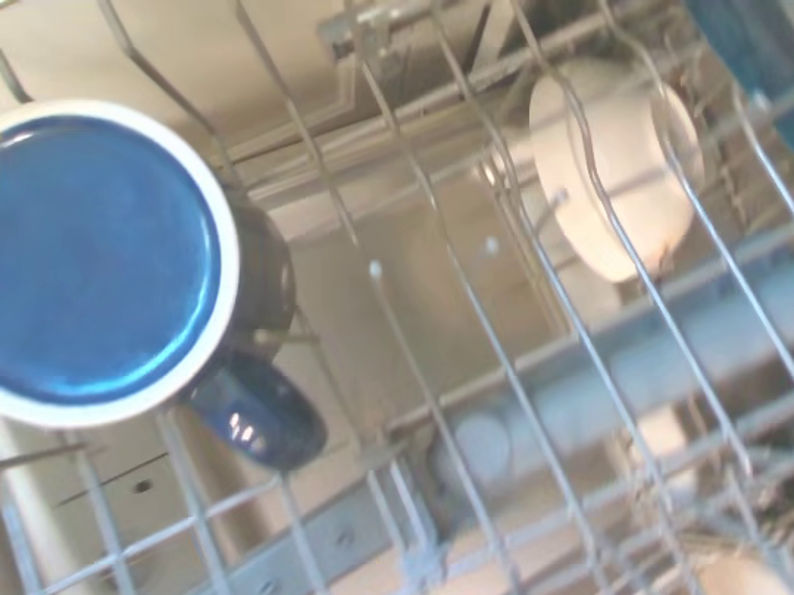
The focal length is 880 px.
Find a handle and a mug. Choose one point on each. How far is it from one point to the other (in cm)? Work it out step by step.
Handle: at (253, 407), depth ≈ 25.6 cm
Mug: at (144, 278), depth ≈ 23.5 cm
Offset in the image plane ≈ 4.2 cm
Depth offset = 25.6 − 23.5 = 2.1 cm
Distance = √(offset in the image plane² + depth offset²) = √(4.2² + 2.1²) = 4.7 cm
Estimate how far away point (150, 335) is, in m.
0.234
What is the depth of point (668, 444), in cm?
63.7
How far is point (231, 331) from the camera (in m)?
0.240
